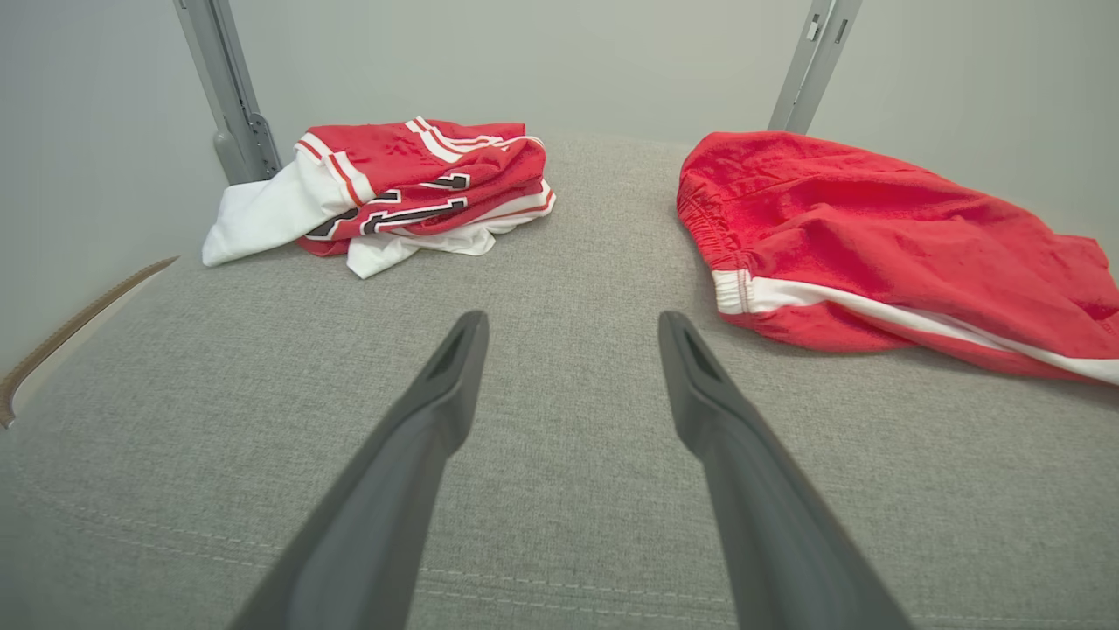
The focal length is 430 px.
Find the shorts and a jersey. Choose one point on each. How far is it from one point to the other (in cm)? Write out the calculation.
Shorts: at (874, 236), depth ~ 24.3 cm
Jersey: at (411, 178), depth ~ 26.3 cm
Offset across the image ~ 27.6 cm
Depth offset = 26.3 - 24.3 = 2.0 cm
Distance = sqrt(offset across the image**2 + depth offset**2) = sqrt(27.6**2 + 2.0**2) = 27.7 cm
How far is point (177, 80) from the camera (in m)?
0.604
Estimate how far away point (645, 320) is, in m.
0.250
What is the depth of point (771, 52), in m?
0.706
